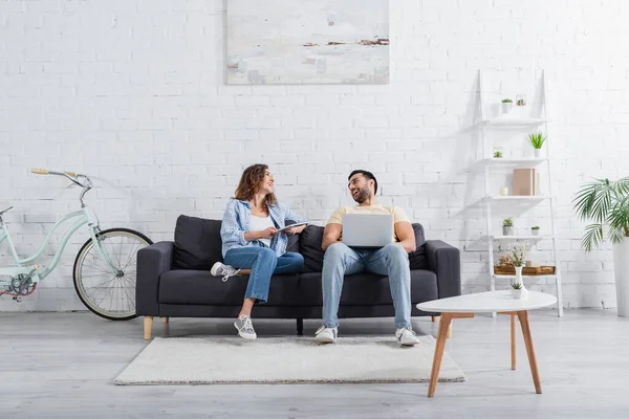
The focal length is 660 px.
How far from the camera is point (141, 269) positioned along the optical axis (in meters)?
3.96

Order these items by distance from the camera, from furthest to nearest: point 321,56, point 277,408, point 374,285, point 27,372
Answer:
point 321,56 > point 374,285 > point 27,372 > point 277,408

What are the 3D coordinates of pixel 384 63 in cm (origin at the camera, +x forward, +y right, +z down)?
(493, 52, -109)

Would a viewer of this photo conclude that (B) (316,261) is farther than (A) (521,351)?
Yes

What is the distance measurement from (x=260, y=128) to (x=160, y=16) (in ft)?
3.66

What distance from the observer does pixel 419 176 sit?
4.96 metres

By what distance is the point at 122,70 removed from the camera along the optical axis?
194 inches

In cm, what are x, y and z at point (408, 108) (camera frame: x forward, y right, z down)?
(496, 70, -76)

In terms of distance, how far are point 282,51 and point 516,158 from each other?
1.88m

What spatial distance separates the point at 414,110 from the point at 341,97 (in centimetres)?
56

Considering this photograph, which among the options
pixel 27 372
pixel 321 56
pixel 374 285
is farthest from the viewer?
pixel 321 56

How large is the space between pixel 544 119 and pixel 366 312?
79.9 inches

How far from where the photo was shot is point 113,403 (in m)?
2.61

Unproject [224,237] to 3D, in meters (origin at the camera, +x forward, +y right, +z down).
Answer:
(4.13, -0.56, 0.17)

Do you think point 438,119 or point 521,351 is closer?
point 521,351

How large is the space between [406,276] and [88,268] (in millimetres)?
2483

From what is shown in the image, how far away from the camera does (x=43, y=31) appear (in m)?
4.92

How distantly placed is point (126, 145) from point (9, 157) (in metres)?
0.87

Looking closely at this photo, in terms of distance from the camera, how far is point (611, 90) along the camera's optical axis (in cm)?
497

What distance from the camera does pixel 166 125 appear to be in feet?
16.2

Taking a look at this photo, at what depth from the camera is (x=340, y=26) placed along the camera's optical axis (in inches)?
193

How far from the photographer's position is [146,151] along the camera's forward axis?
4.95 meters
